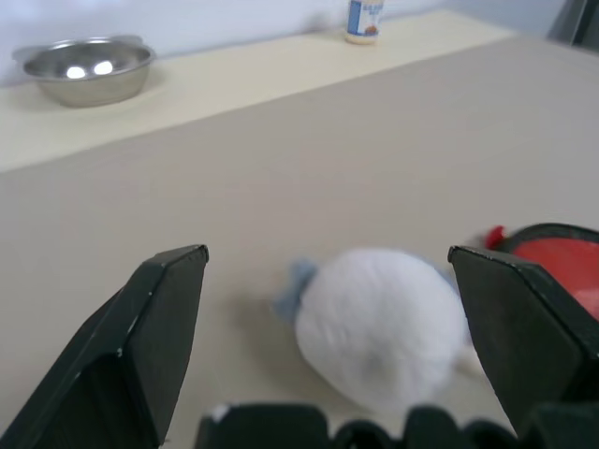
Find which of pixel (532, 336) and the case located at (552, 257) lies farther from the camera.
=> case located at (552, 257)
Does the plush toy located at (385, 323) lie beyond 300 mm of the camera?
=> Nope.
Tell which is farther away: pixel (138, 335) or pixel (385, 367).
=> pixel (385, 367)
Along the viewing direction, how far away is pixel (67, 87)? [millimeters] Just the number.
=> 408
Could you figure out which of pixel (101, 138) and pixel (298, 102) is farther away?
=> pixel (298, 102)
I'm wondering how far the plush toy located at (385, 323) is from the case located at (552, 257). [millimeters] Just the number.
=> 152
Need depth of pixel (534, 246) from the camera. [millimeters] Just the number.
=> 243
